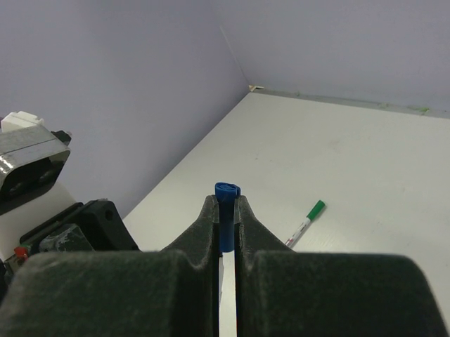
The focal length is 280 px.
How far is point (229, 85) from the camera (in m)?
0.861
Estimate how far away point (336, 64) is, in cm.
60.9
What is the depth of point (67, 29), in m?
0.573
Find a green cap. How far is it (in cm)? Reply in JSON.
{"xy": [319, 206], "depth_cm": 47.9}
